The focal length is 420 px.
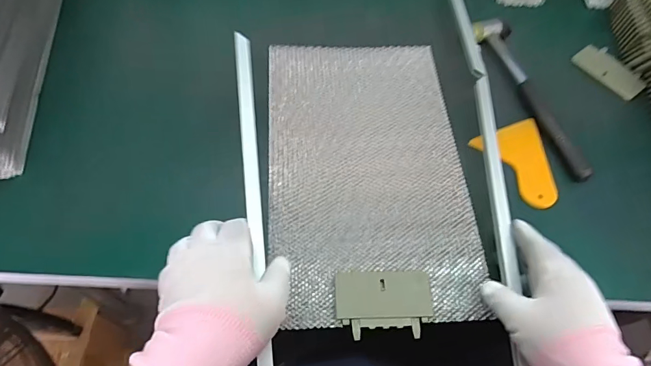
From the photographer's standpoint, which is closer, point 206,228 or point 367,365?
point 206,228

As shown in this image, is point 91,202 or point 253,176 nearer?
point 253,176

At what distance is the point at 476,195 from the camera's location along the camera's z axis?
42.1cm

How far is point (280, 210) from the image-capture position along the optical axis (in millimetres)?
414

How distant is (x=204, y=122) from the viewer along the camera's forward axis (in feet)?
1.772

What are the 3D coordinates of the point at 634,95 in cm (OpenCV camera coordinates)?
(37.1, -10.6, 51.0)

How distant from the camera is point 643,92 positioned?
517 millimetres

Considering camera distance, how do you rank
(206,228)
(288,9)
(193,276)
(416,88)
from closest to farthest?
(193,276) → (206,228) → (416,88) → (288,9)

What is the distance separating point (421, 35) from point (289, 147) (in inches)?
10.69

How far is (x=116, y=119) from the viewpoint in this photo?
1.643ft

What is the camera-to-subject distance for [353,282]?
378 millimetres

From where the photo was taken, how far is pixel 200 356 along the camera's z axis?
0.262 m

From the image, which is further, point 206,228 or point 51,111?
point 51,111

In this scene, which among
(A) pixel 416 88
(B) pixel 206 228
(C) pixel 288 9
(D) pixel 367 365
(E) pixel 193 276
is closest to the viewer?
(E) pixel 193 276

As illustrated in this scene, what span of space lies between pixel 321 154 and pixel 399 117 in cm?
10.5

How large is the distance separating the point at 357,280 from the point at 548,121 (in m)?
0.291

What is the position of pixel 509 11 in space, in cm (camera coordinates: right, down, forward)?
(25.8, -24.1, 59.5)

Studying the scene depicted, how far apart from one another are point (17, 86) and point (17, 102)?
0.016 metres

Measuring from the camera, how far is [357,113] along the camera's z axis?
495 mm

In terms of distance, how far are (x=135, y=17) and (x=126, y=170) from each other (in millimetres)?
229

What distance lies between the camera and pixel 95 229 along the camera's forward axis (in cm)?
45.8

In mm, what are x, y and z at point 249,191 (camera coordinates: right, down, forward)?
(-64, 7, 359)

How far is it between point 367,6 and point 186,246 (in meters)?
0.446
